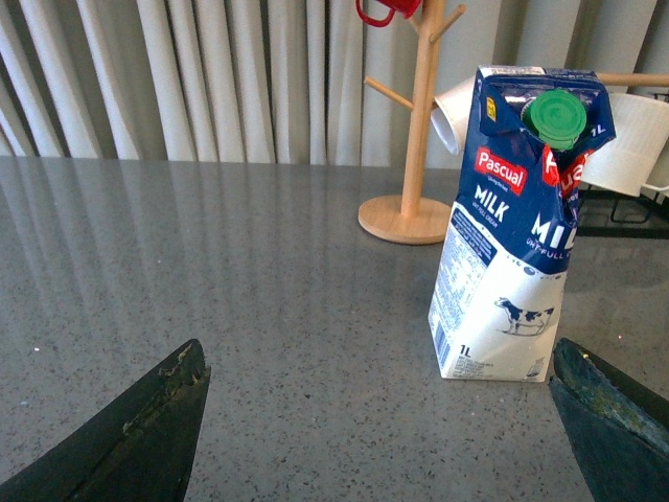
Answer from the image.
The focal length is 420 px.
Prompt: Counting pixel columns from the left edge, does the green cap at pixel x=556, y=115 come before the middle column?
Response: no

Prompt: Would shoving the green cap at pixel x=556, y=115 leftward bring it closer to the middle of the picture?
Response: yes

